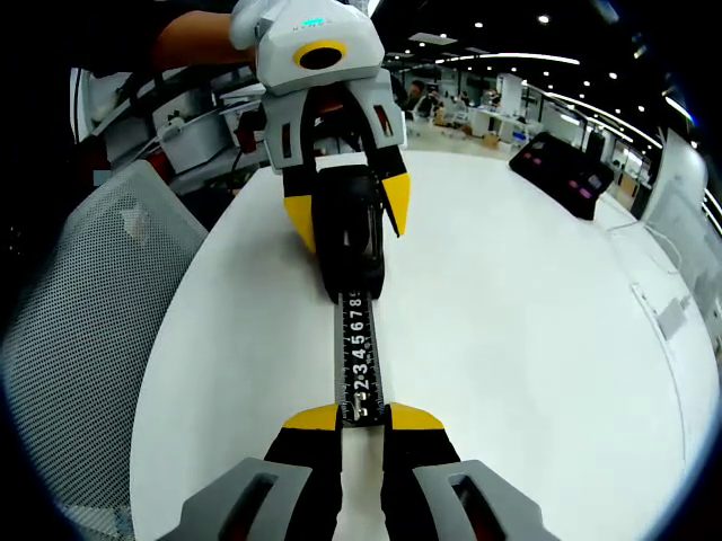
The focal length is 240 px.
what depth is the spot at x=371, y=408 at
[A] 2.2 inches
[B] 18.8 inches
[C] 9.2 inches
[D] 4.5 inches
D
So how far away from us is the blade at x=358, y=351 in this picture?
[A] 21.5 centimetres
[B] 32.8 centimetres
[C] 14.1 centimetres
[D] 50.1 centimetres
C
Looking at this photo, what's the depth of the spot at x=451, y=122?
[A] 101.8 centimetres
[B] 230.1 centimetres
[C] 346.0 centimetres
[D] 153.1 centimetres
C
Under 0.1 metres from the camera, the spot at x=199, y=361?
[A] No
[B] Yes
A
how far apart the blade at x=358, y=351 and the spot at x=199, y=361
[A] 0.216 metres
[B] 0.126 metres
B
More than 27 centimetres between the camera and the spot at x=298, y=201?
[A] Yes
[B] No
B
